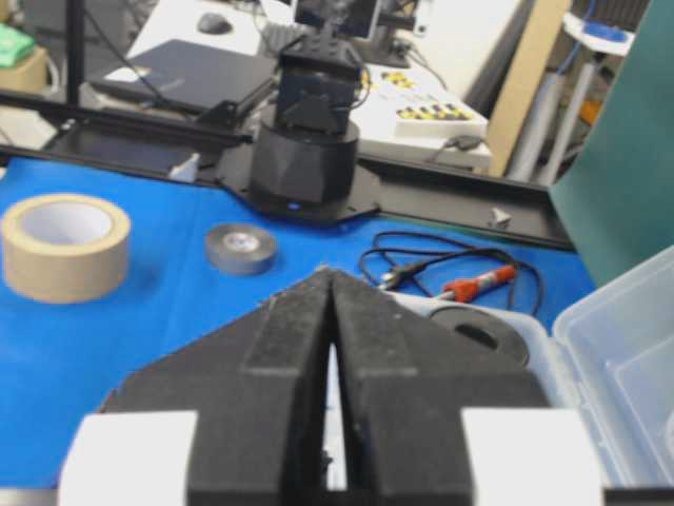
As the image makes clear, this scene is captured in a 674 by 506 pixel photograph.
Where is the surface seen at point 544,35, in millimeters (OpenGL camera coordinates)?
(799, 856, -2575)

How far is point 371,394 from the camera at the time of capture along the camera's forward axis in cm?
8.1

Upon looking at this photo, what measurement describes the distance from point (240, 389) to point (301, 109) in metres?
0.673

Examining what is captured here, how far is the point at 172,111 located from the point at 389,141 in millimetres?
360

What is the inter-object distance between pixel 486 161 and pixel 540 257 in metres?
0.444

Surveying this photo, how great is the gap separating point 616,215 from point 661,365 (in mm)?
263

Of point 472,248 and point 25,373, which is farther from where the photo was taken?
point 472,248

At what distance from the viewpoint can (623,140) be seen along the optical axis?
0.764 meters

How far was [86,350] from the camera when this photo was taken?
530 mm

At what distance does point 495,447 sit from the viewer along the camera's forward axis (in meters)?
0.080

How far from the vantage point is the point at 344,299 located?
0.125 m

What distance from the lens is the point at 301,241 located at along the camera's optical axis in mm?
733

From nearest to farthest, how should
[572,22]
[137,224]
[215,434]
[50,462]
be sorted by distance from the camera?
[215,434] < [50,462] < [137,224] < [572,22]

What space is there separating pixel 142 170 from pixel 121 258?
0.734ft

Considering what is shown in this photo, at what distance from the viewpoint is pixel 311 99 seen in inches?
28.45

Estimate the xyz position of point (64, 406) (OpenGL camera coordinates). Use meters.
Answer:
(-0.188, -0.101, -0.480)

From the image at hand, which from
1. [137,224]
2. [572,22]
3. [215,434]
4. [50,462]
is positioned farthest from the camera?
[572,22]

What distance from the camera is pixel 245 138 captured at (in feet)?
3.016

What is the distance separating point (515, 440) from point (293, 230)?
0.675 m

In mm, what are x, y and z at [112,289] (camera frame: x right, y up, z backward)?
(-193, -23, -597)

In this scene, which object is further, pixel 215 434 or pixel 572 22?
pixel 572 22

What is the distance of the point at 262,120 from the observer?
756 mm

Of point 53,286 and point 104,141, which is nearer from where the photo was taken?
point 53,286
